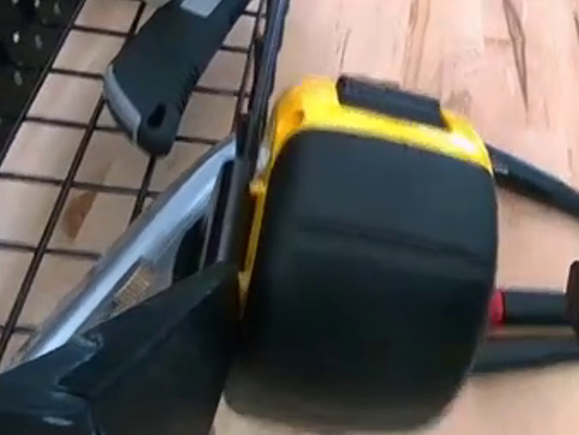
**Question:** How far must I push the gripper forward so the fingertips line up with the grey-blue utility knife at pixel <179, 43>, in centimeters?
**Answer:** 15.7cm in the pointing direction.

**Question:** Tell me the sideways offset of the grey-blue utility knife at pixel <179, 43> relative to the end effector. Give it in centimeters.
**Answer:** 9.2cm left, more or less.

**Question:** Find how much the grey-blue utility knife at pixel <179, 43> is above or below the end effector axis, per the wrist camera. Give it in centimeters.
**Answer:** The grey-blue utility knife at pixel <179, 43> is 3.4cm up.

